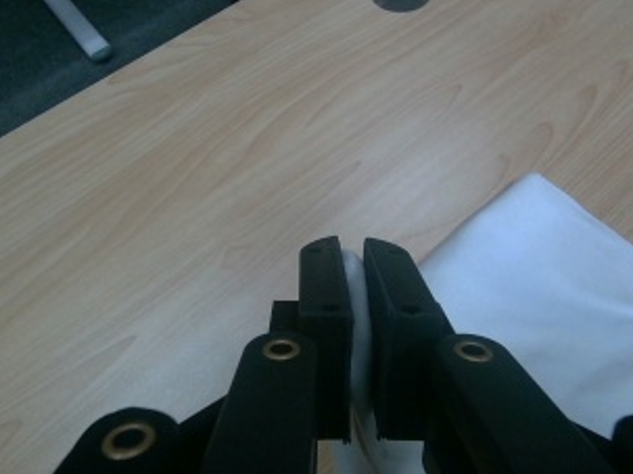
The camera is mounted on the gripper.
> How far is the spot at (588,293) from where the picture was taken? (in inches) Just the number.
9.8
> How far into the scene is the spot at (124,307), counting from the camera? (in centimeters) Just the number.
26.4
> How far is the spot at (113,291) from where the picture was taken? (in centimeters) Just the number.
26.9
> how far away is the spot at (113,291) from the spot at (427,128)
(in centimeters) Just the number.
22.8
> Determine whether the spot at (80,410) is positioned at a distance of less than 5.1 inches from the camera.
Nope.
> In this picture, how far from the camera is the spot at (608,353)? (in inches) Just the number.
9.2
